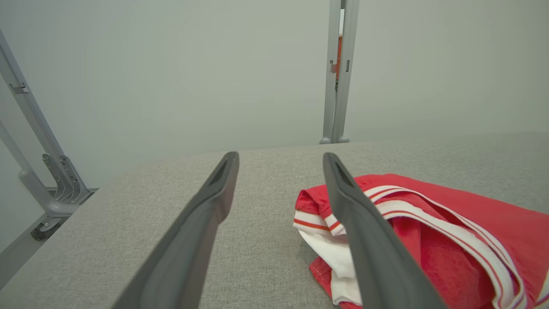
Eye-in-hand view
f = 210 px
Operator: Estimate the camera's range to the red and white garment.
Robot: About 14.3 centimeters
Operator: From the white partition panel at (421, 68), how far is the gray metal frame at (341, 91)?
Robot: About 25.5 centimeters
